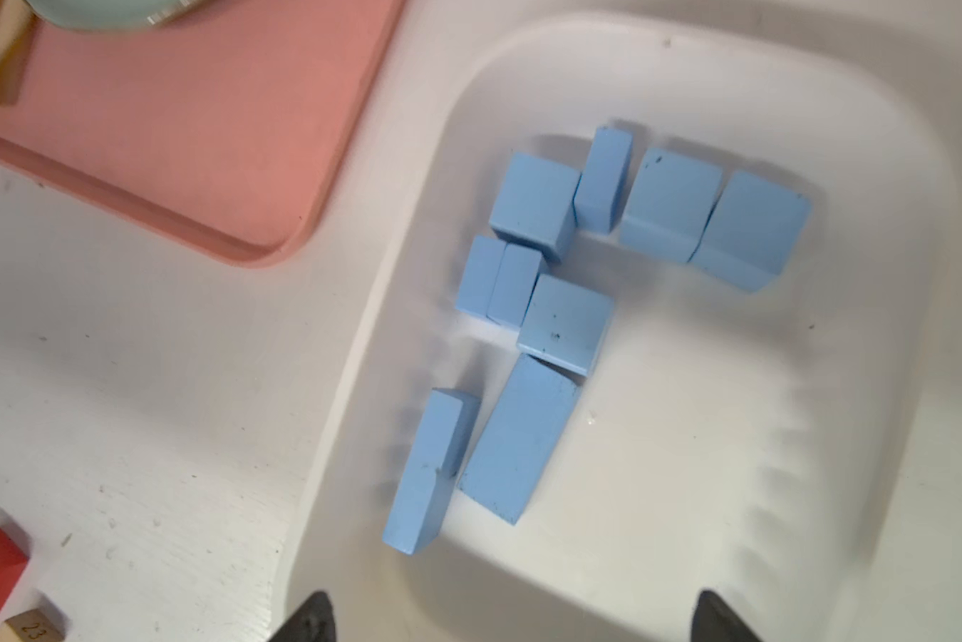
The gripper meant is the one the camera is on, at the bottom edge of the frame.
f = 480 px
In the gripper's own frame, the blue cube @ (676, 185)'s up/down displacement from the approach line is 5.6 cm up.
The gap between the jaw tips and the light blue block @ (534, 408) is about 10.7 cm.
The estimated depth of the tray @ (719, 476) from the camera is 19.7 cm.
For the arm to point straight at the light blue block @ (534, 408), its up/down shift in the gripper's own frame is 2.4 cm down.
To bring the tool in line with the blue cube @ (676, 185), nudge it right.
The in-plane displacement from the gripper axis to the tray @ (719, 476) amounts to 8.3 cm right and 4.6 cm down.
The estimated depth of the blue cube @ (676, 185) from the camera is 18.2 cm.
